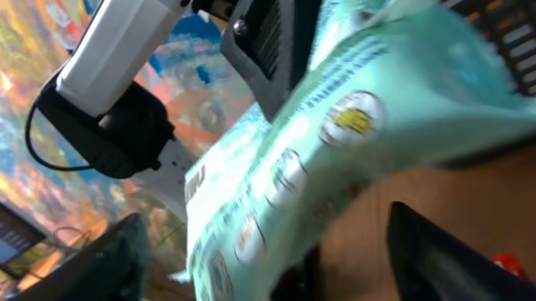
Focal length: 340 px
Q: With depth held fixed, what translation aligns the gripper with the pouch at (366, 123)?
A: Right: 2.0 centimetres and up: 4.3 centimetres.
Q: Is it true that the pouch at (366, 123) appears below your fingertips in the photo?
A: No.
